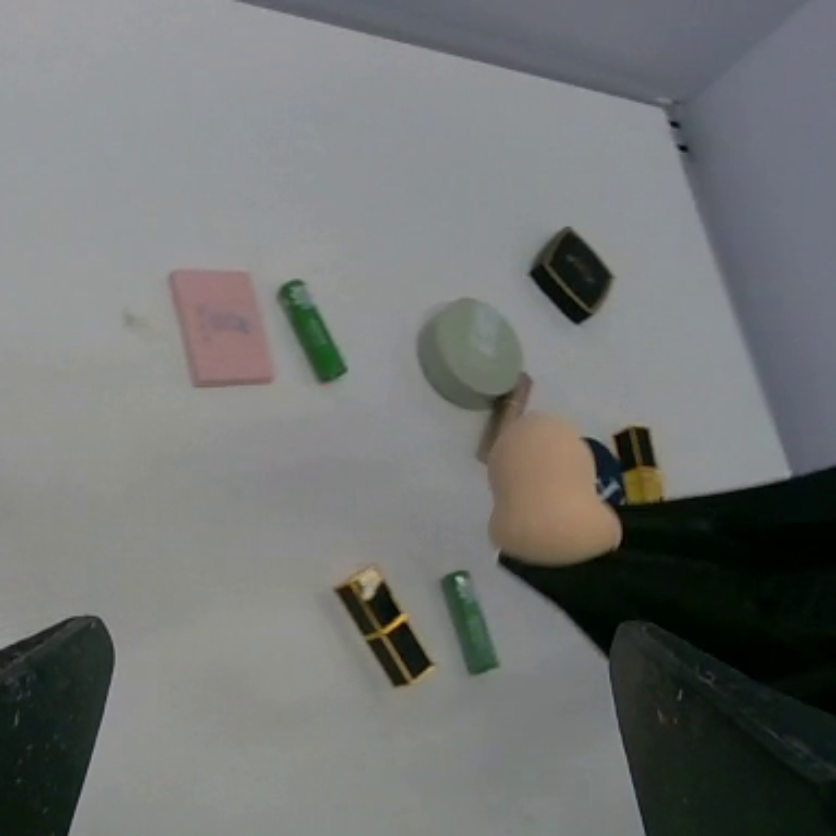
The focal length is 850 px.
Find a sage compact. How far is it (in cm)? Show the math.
Pixel: (471, 351)
Endpoints: (431, 315), (510, 393)
Apparent size = √((510 - 431)² + (393 - 315)²) = 111 px
Real size ≈ 7.9 cm
Depth = focal length × real size / apparent size = 850 × 7.9 / 111 = 60.5 cm
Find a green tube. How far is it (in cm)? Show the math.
Pixel: (314, 329)
Endpoints: (287, 282), (336, 379)
Apparent size = √((336 - 287)² + (379 - 282)²) = 109 px
Real size ≈ 7.0 cm
Depth = focal length × real size / apparent size = 850 × 7.0 / 109 = 54.6 cm
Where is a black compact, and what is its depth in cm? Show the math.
Pixel: (575, 271)
Endpoints: (545, 246), (598, 306)
Apparent size = √((598 - 545)² + (306 - 246)²) = 80 px
Real size ≈ 6.7 cm
Depth = focal length × real size / apparent size = 850 × 6.7 / 80 = 71.2 cm
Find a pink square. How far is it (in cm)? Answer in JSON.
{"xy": [223, 329], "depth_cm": 52.1}
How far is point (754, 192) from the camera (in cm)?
88.6
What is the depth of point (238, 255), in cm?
55.1
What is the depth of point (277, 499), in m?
0.519
